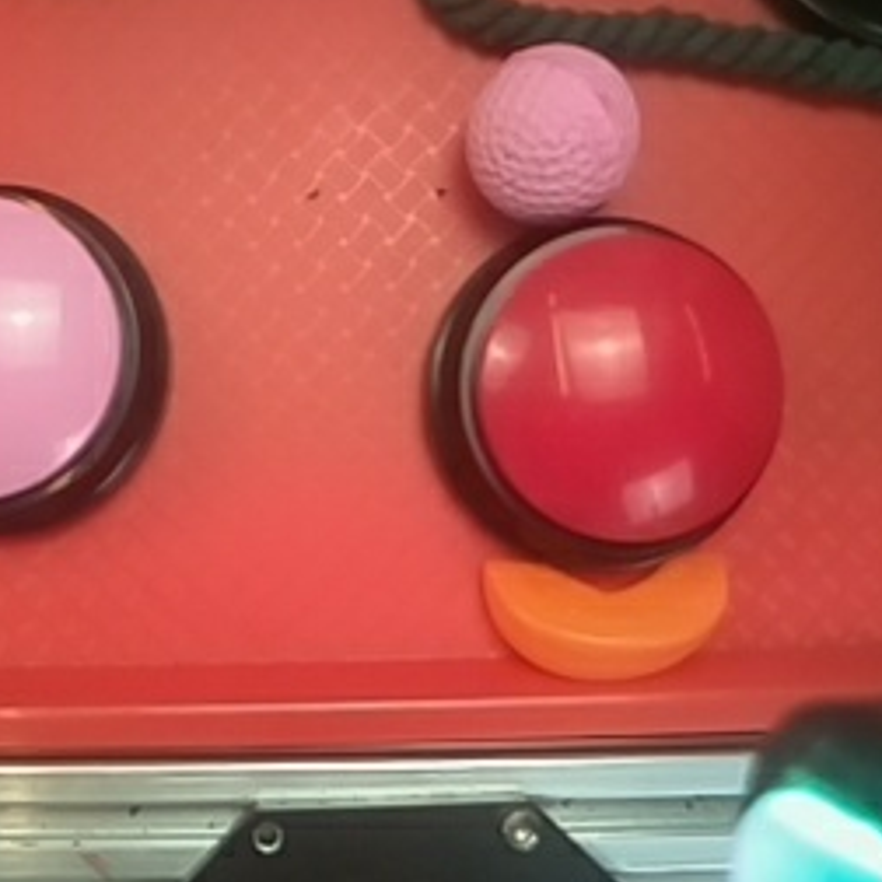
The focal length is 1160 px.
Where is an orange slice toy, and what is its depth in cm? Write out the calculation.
Location: (610, 617)
Opposite edges: (492, 620), (723, 616)
Size in pixels = √((723 - 492)² + (620 - 616)²) = 231 px
Actual size ≈ 5.6 cm
Distance = focal length · actual size / size in pixels = 1160 · 5.6 / 231 = 28.1 cm
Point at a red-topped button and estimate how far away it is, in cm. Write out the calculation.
Location: (624, 383)
Opposite edges: (616, 221), (627, 554)
Size in pixels = √((627 - 616)² + (554 - 221)²) = 333 px
Actual size ≈ 7.7 cm
Distance = focal length · actual size / size in pixels = 1160 · 7.7 / 333 = 26.8 cm
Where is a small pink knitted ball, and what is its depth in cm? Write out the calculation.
Location: (554, 134)
Opposite edges: (551, 47), (551, 225)
Size in pixels = 225 - 47 = 178 px
Actual size ≈ 4.0 cm
Distance = focal length · actual size / size in pixels = 1160 · 4.0 / 178 = 26.1 cm
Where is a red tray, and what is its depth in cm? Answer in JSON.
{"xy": [281, 642], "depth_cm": 28.9}
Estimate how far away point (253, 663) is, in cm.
28.9
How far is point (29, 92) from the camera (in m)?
0.294
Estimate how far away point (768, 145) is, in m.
0.296
